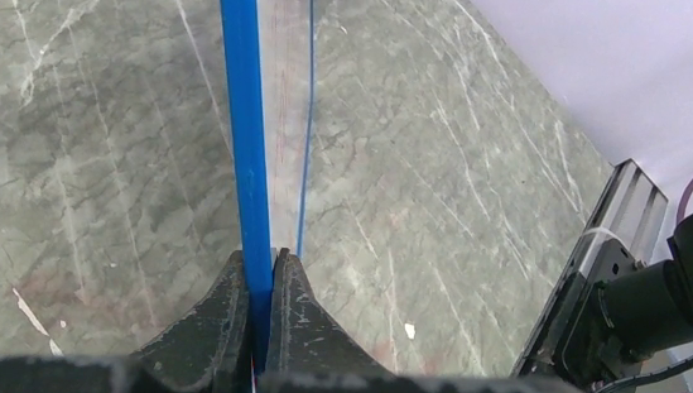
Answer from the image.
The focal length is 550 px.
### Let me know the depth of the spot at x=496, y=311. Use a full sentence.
The spot at x=496, y=311 sits 0.405 m from the camera.

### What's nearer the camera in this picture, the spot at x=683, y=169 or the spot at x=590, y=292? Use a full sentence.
From the camera's viewpoint, the closer of the spot at x=683, y=169 and the spot at x=590, y=292 is the spot at x=590, y=292.

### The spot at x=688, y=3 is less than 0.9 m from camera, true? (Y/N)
Y

